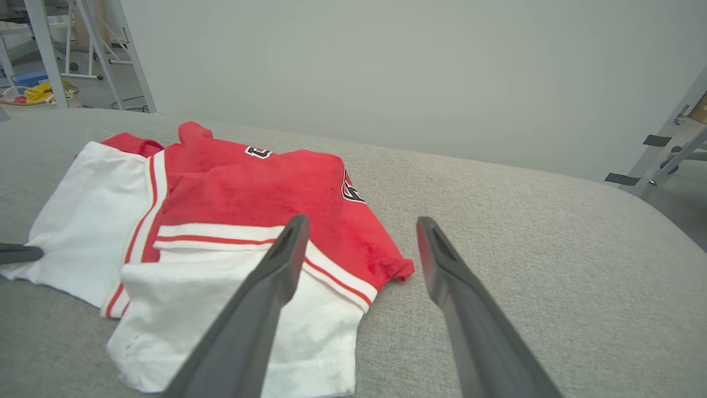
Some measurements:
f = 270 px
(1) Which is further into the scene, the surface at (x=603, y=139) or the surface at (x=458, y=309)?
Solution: the surface at (x=603, y=139)
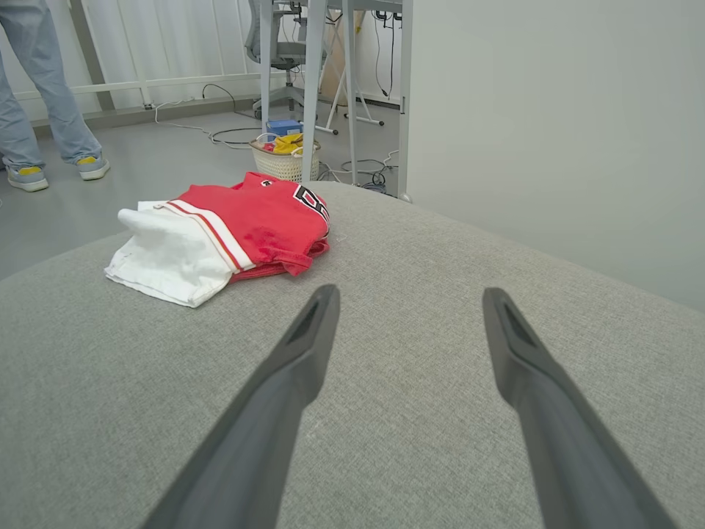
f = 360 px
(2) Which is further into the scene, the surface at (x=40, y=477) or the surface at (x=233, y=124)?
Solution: the surface at (x=233, y=124)
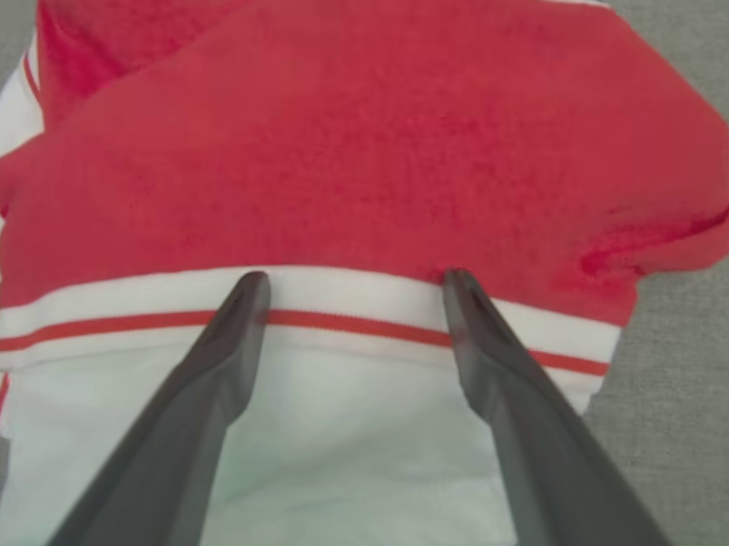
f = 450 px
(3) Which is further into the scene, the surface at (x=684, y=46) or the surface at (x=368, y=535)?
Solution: the surface at (x=684, y=46)
